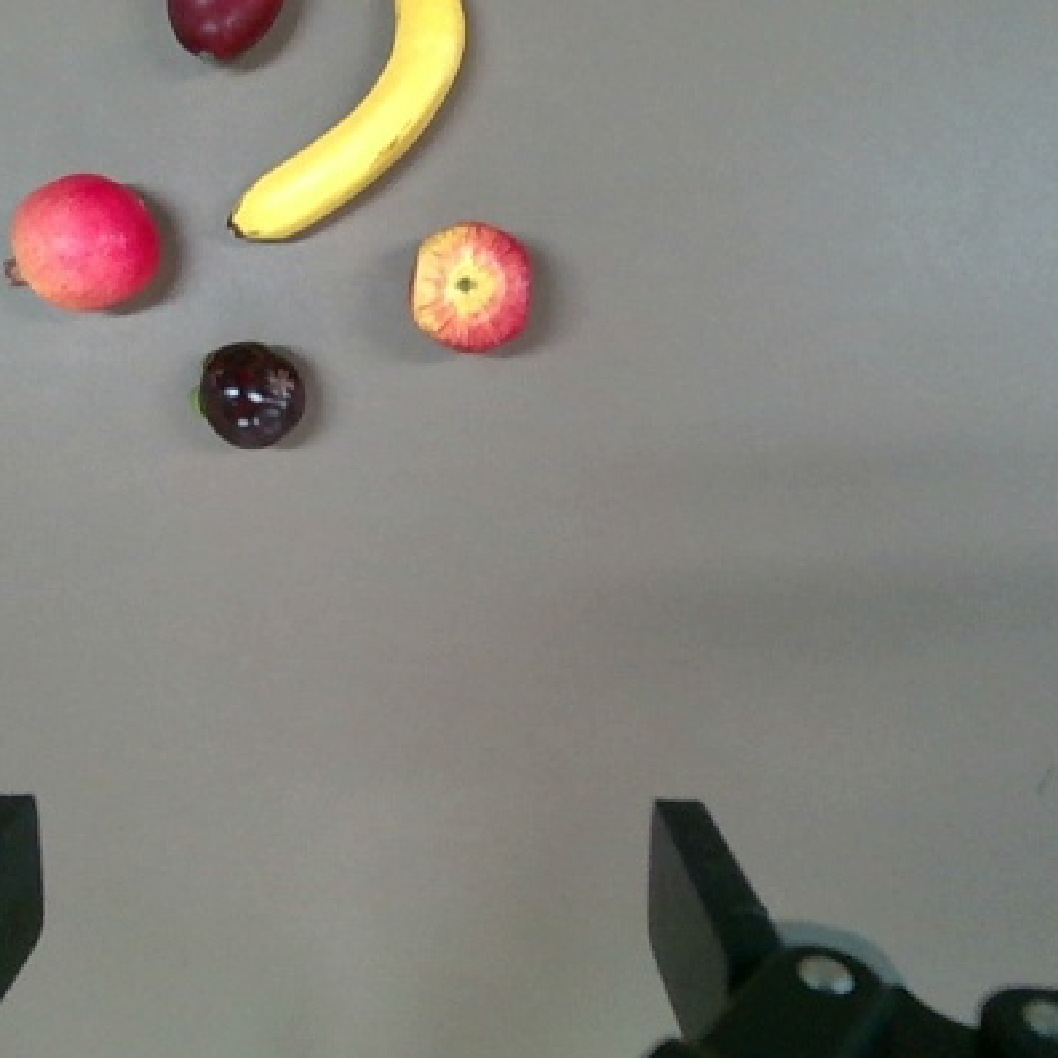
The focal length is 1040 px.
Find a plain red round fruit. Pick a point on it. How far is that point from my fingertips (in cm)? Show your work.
Where the fingertips would meet: at (344, 852), depth ≈ 16.4 cm
Plain red round fruit: at (89, 249), depth ≈ 55.8 cm
Ahead = object depth − fingertip depth = 55.8 − 16.4 = 39.4 cm
Right of the fingertips ≈ -16.2 cm
Down from the fingertips ≈ -17.6 cm
Total distance = √(ahead² + right² + down²) = √(39.4² + (-16.2)² + (-17.6)²) = 46.1 cm
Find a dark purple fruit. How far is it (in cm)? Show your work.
Position in the image: (249, 394)
Edge pixels: (212, 354), (290, 432)
Size in the image = √((290 − 212)² + (432 − 354)²) = 110 px
Real size ≈ 6.1 cm
Depth = focal length × real size ÷ size in the image = 1040 × 6.1 ÷ 110 = 57.7 cm
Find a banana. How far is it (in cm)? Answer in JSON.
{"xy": [391, 116], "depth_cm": 56.3}
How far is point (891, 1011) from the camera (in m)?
0.10
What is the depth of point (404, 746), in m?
0.64
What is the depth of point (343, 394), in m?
0.62
